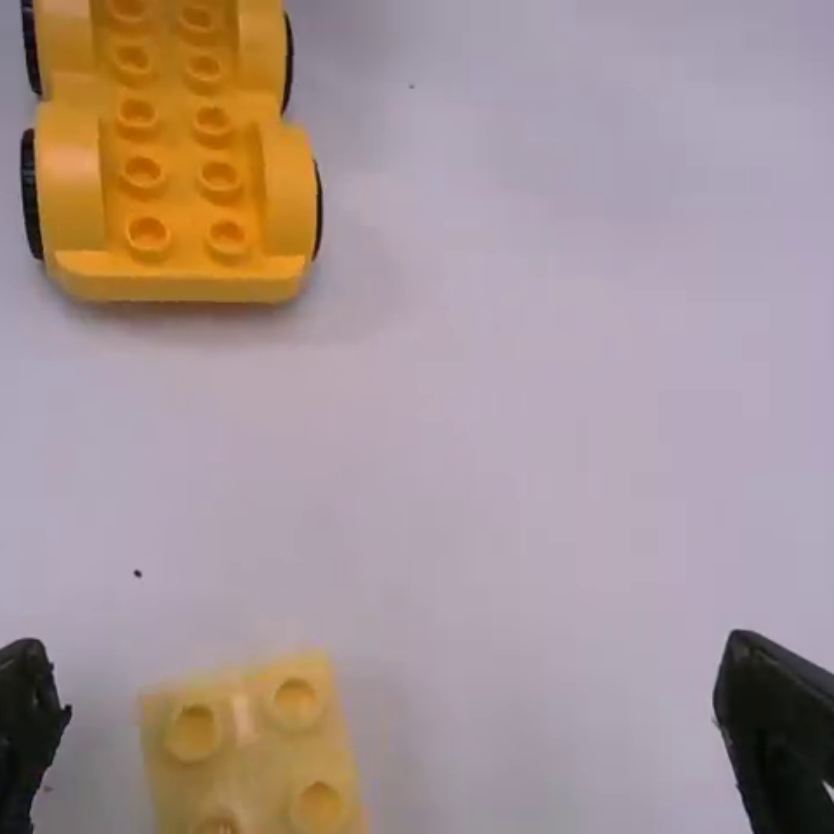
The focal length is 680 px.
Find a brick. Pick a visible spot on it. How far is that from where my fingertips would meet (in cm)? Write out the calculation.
Where the fingertips would meet: at (387, 674), depth ≈ 9.5 cm
Brick: at (256, 749), depth ≈ 11.0 cm
Ahead = object depth − fingertip depth = 11.0 − 9.5 = 1.5 cm
Right of the fingertips ≈ -2.1 cm
Down from the fingertips ≈ 1.8 cm
Straight-line distance = √(ahead² + right² + down²) = √(1.5² + (-2.1)² + 1.8²) = 3.1 cm
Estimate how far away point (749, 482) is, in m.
0.193
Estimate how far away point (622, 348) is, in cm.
19.8
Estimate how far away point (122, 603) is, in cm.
13.1
